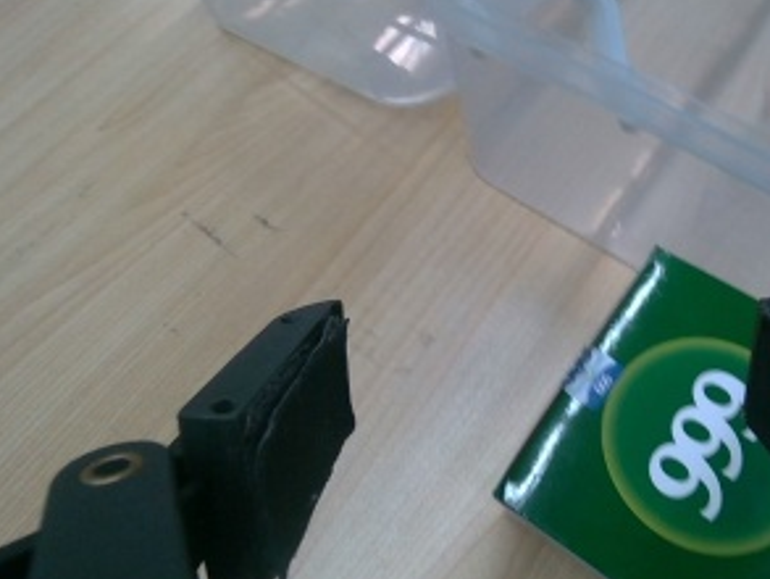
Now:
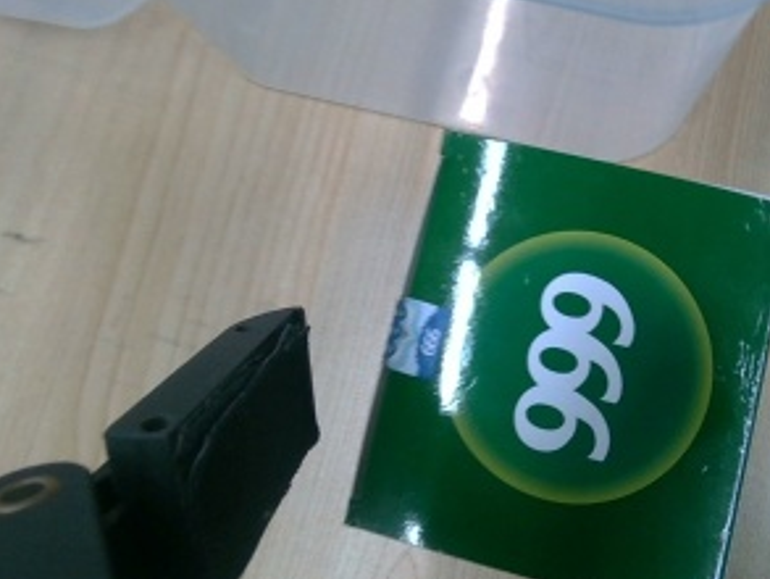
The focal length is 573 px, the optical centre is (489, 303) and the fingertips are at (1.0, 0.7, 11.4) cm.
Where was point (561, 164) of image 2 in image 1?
[732, 295]
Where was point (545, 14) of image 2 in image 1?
[736, 191]
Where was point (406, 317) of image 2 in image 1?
[589, 360]
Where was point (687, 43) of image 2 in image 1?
out of view
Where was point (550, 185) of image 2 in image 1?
[721, 306]
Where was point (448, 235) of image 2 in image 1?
[636, 313]
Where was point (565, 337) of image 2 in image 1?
[706, 416]
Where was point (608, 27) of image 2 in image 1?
out of view
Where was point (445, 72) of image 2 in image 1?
[632, 218]
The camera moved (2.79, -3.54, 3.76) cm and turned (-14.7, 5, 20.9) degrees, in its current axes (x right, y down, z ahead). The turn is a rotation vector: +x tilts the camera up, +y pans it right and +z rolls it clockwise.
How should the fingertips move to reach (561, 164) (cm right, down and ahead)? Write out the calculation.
Match in image 1: (732, 295)
Lens distortion: small
Without the rotation = (732, 295) rotated by (14.7, -5, -20.9) degrees = (641, 69)
Parallax in y = 69 - 164 = -95 px
Pixels from centre = 69 - 303 = -234 px
Depth = (focal length * move down - pixels from centre * move ahead) / parallax = (573 * (-3.54) - (-234) * 3.76) / (-95) = (-2028.42 - (-879.84)) / (-95) = -1148.58 / (-95) = 12.1 cm
Right of the camera = (x - centre x) * depth / focal length = (561 - 489) * 12.1 / 573 = 1.5 cm
Down from the camera = (y - centre y) * depth / focal length = (164 - 303) * 12.1 / 573 = -2.9 cm
From the fingertips = (right, down, depth) - fingertips = (1.5, -2.9, 12.1) - (1.0, 0.7, 11.4) = (0.5, -3.6, 0.7) cm
If I closed now, would that point be between the fingertips? no
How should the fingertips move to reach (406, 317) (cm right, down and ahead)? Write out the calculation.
Match in image 1: (589, 360)
Lens distortion: small
Without the rotation = (589, 360) rotated by (14.7, -5, -20.9) degrees = (527, 185)
Parallax in y = 185 - 317 = -132 px
Pixels from centre = 185 - 303 = -118 px
Depth = (focal length * move down - pixels from centre * move ahead) / parallax = (573 * (-3.54) - (-118) * 3.76) / (-132) = (-2028.42 - (-443.68)) / (-132) = -1584.74 / (-132) = 12.0 cm
Right of the camera = (x - centre x) * depth / focal length = (406 - 489) * 12.0 / 573 = -1.7 cm
Down from the camera = (y - centre y) * depth / focal length = (317 - 303) * 12.0 / 573 = 0.3 cm
From the fingertips = (right, down, depth) - fingertips = (-1.7, 0.3, 12.0) - (1.0, 0.7, 11.4) = (-2.7, -0.4, 0.6) cm
If I closed now, would that point be between the fingertips? maybe
